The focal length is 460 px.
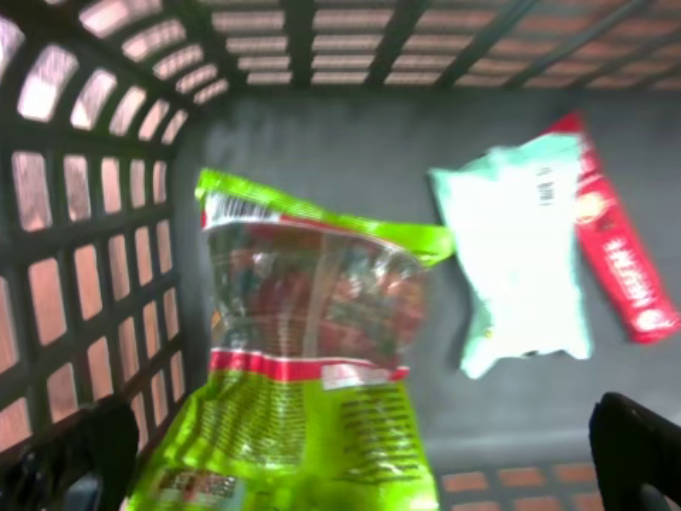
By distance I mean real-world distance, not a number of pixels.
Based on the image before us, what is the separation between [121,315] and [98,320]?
0.017 metres

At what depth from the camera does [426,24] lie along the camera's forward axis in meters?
0.158

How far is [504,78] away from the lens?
223 mm

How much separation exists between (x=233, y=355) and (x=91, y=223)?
0.089 meters

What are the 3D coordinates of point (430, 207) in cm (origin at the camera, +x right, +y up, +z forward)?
(5.2, 2.7, 26.4)

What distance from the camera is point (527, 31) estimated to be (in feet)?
0.538

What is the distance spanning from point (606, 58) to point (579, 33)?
40mm

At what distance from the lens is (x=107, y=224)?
0.593ft

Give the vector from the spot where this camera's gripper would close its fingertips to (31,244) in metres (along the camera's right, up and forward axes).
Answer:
(-0.095, 0.037, 0.044)

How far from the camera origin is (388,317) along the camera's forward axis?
0.769 feet

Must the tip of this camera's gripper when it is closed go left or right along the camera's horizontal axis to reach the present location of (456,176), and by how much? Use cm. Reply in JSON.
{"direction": "right", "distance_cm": 5.7}

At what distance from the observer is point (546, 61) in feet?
0.645

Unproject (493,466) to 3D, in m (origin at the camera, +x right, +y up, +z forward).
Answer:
(0.097, -0.134, 0.286)

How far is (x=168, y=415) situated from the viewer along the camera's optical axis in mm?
236

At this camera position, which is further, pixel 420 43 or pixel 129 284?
pixel 129 284

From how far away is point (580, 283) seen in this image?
0.909 ft

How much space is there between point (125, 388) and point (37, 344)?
5.8cm

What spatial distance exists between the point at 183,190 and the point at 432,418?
201mm

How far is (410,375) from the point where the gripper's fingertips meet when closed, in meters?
0.196

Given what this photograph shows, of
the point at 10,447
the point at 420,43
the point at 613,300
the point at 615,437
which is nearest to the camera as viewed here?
the point at 615,437

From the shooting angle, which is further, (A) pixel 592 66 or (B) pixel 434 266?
(B) pixel 434 266

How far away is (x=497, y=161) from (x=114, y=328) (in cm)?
19.8

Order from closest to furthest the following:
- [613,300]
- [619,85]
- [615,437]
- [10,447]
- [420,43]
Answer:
[615,437]
[10,447]
[420,43]
[619,85]
[613,300]

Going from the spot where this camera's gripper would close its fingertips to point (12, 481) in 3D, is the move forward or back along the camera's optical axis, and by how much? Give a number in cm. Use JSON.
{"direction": "back", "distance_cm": 2.8}

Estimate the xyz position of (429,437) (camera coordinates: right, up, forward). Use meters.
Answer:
(0.057, -0.117, 0.291)

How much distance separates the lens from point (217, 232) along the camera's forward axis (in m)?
0.224

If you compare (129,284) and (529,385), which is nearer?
(129,284)
